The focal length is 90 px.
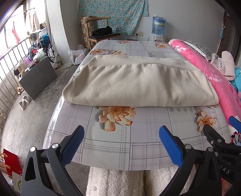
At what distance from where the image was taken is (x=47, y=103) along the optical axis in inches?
34.12

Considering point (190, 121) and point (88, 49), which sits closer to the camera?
point (190, 121)

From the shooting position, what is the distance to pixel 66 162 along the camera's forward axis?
59 mm

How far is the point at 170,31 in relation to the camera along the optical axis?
131.9cm

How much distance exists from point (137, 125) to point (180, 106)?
135mm

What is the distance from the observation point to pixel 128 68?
0.275 meters

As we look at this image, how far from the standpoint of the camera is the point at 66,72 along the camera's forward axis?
1.233 meters

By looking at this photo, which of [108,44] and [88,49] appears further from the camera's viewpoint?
[88,49]

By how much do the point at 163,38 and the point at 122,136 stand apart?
73.58 inches

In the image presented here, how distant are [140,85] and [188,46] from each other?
0.694 m

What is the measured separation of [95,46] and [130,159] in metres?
0.698

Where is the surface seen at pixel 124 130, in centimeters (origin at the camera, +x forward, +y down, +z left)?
(19.8, 6.4, -0.8)

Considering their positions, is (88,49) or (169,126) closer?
(169,126)

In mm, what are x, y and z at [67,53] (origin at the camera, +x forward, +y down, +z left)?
(1266, -841, 936)

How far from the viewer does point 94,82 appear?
10.46 inches

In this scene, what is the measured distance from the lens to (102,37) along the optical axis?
1.002 meters

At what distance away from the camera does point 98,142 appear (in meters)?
0.181
